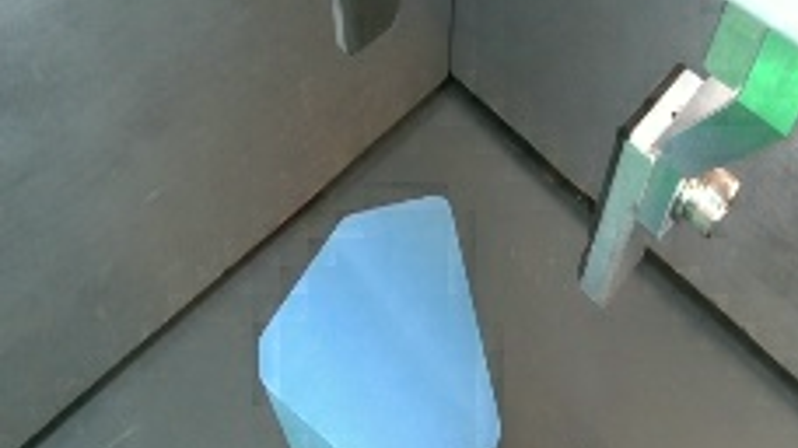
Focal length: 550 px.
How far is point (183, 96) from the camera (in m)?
0.313
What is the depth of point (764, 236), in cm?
30.2
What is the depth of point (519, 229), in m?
0.353
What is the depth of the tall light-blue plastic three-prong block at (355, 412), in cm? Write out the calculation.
Real size ≈ 5.7 cm
Endpoints: (283, 429), (488, 381)
Size in the image = √((488 − 283)² + (429 − 381)²) = 211 px
Distance from the camera = focal length × real size ÷ size in the image = 550 × 5.7 ÷ 211 = 14.9 cm
